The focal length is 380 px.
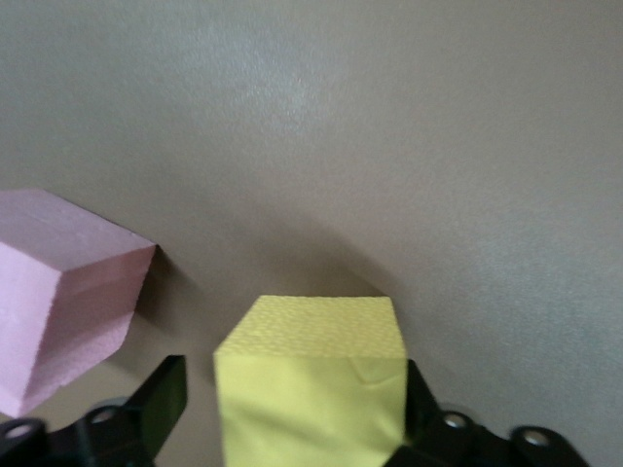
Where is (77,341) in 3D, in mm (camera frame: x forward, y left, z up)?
(149, 94, -42)

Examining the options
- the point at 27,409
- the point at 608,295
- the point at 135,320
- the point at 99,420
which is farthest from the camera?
the point at 135,320

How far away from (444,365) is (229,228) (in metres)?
0.119

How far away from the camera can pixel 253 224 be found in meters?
0.174

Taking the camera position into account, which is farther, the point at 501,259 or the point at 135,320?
the point at 135,320

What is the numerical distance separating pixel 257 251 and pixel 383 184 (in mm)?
65

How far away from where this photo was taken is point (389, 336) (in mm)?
129

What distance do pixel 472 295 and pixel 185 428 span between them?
159 mm

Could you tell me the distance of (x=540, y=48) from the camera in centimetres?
14.9

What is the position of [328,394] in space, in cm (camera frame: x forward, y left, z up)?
(11.7, -0.4, -4.9)

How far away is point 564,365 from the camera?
169mm

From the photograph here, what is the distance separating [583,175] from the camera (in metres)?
0.155

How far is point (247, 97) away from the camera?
0.165 meters

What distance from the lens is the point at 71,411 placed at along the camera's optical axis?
201 mm

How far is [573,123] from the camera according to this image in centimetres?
15.2

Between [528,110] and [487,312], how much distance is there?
8.8cm

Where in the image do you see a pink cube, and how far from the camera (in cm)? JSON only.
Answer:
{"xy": [63, 291], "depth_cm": 12.7}
